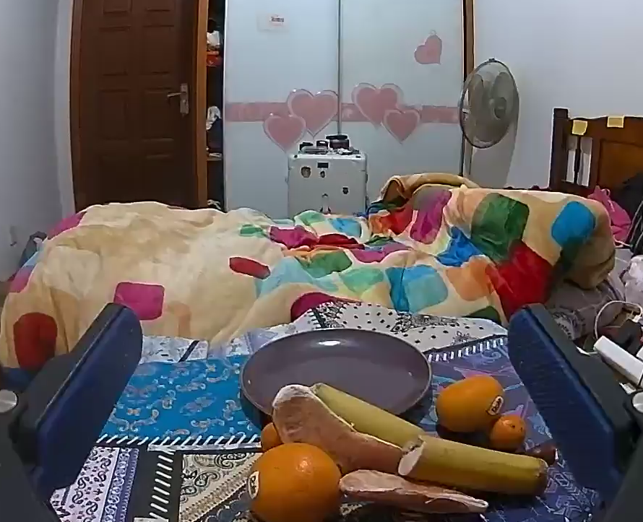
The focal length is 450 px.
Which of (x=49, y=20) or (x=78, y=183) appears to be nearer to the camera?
(x=49, y=20)

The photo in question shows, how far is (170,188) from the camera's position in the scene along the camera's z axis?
270.1 cm

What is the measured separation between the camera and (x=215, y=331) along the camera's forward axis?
2.272 feet

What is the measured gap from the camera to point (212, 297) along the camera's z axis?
741mm

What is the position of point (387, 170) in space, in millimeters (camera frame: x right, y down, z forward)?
(361, -488, 2370)

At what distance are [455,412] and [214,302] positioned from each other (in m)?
0.48

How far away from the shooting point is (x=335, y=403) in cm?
34.0

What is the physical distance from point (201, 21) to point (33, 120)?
3.730 ft

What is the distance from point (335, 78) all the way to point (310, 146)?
443mm

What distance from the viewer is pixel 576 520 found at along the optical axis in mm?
245

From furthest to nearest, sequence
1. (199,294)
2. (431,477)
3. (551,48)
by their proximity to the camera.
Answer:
1. (551,48)
2. (199,294)
3. (431,477)

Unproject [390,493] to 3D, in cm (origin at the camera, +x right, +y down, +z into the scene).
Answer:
(4.4, 15.7, 26.4)

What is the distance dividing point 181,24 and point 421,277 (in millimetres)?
2405

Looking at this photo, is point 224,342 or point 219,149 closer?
point 224,342

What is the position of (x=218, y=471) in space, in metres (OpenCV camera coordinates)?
(-0.084, 0.178, 0.335)

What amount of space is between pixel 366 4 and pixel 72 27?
188.0 centimetres

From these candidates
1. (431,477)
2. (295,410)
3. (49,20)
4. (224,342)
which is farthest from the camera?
(49,20)

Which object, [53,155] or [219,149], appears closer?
[219,149]

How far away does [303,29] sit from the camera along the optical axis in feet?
6.77

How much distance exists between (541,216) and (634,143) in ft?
2.89

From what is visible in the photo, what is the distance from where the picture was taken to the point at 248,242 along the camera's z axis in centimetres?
100.3

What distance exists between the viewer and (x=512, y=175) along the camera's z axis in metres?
2.11

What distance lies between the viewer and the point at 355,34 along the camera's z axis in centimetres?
212.1
